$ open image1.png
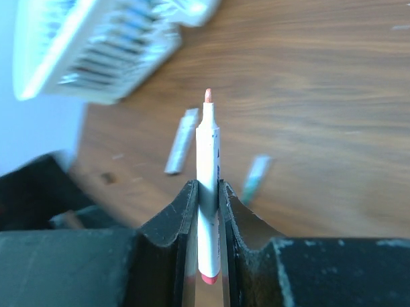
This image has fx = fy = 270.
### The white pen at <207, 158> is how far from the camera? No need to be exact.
roughly 14 centimetres

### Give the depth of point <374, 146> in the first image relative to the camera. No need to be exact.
roughly 23 centimetres

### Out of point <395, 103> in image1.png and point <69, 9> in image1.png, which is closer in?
point <395, 103> in image1.png

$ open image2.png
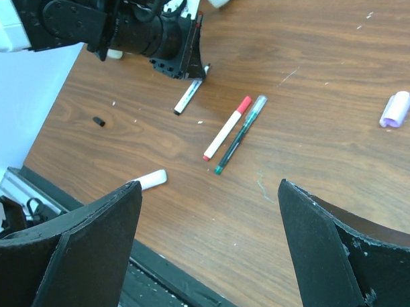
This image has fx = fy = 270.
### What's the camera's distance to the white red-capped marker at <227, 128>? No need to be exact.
roughly 42 centimetres

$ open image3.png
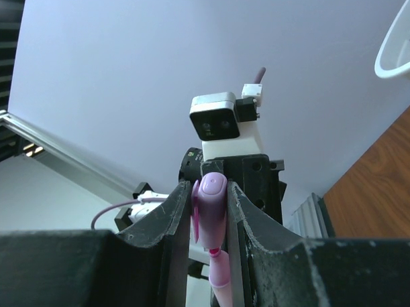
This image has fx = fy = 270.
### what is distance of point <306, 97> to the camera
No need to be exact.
roughly 62 centimetres

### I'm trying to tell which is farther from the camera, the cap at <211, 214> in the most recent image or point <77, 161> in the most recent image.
point <77, 161> in the most recent image

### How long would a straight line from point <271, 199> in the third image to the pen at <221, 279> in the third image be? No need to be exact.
roughly 10 centimetres

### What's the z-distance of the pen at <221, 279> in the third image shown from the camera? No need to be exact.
roughly 16 centimetres

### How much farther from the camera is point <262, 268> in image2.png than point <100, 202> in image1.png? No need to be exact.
13 centimetres

